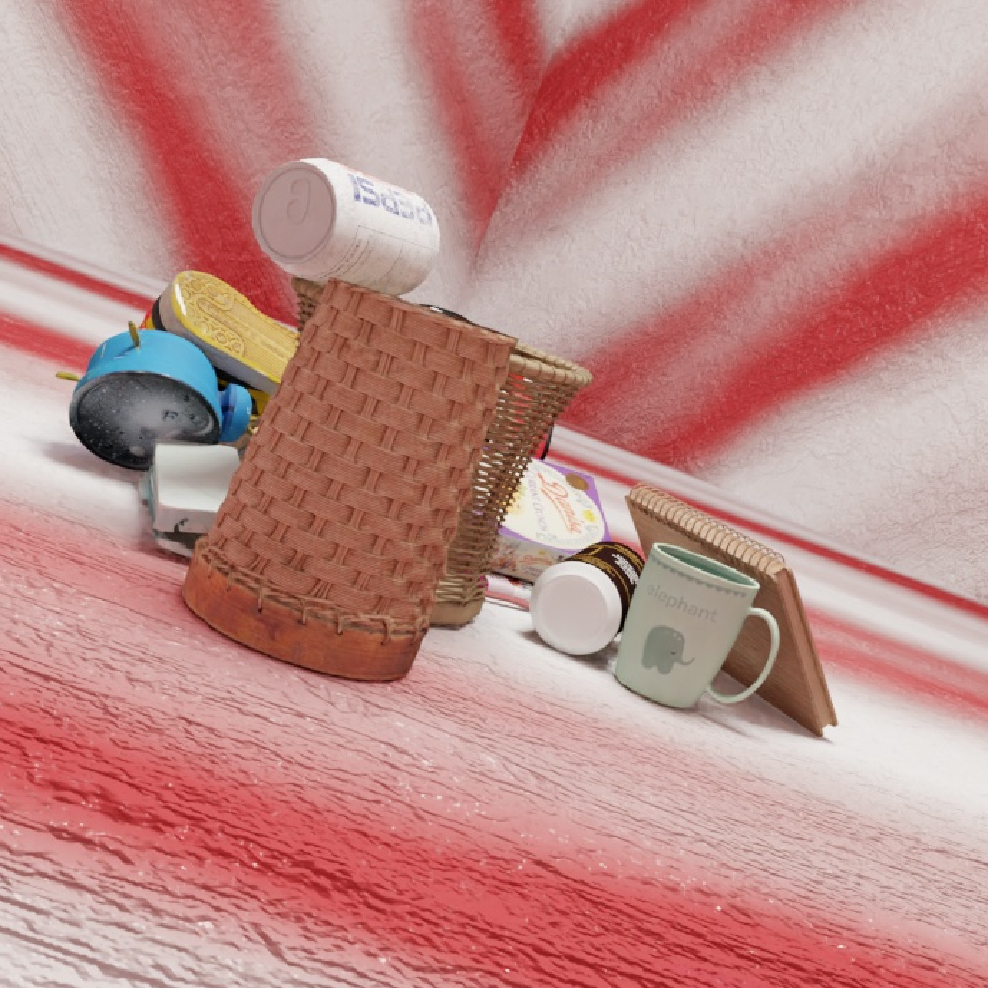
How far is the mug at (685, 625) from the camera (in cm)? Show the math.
Edge pixels: (627, 610), (774, 663)
Real span ≈ 11.4 cm
Span in the image = √((774 − 627)² + (663 − 610)²) = 156 px
Focal length ≈ 1320 px
Distance from the camera = focal length × real span ÷ span in the image = 1320 × 11.4 ÷ 156 = 96.5 cm
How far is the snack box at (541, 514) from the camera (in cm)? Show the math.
Edge pixels: (571, 472), (528, 582)
Real span ≈ 10.5 cm
Span in the image = √((571 − 528)² + (582 − 472)²) = 118 px
Distance from the camera = focal length × real span ÷ span in the image = 1320 × 10.5 ÷ 118 = 117.5 cm
